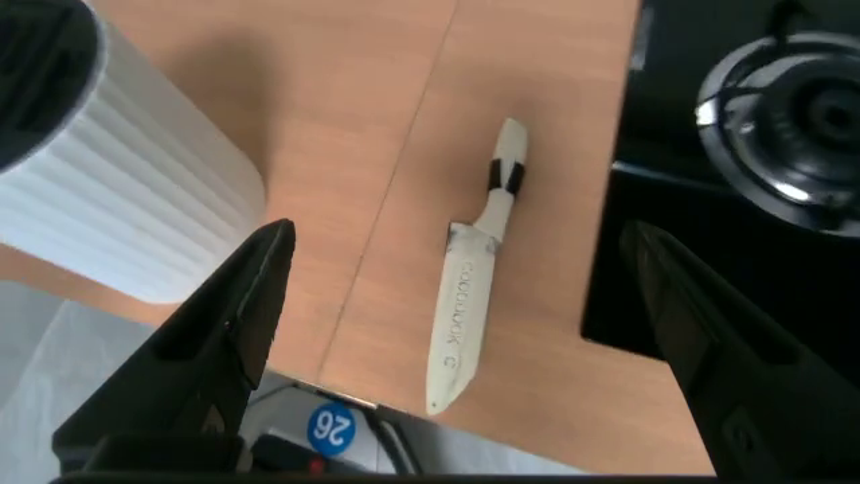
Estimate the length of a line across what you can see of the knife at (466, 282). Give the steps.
Real size ≈ 29.0 cm
Edges: (435, 413), (506, 120)
Size in pixels = √((506 − 435)² + (413 − 120)²) = 301 px
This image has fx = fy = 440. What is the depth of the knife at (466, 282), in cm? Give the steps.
Distance = focal length × real size ÷ size in pixels = 440 × 29.0 ÷ 301 = 42.4 cm
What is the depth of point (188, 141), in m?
0.322
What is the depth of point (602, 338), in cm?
37.6
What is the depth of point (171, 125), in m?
0.301
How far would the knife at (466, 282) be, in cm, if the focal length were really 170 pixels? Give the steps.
Distance = focal length × real size ÷ size in pixels = 170 × 29.0 ÷ 301 = 16.4 cm
